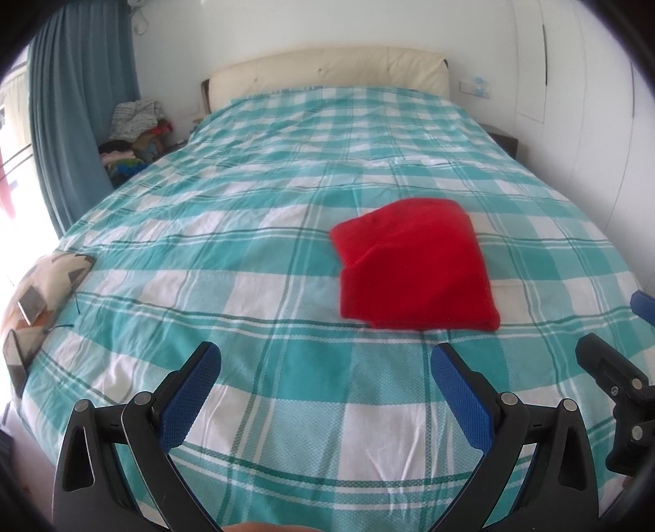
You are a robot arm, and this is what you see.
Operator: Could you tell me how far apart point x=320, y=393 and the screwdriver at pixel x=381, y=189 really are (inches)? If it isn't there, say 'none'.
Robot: none
Operator: depth from camera for the folded red cloth
Answer in inches. If it isn't there, say 'none'.
Robot: about 11.7 in
Operator: Distance between point x=524, y=212 and point x=250, y=256 please
Answer in inches.
Robot: about 21.2 in
Operator: Say which is more distant from the camera: point x=158, y=324 or point x=335, y=128.
Robot: point x=335, y=128
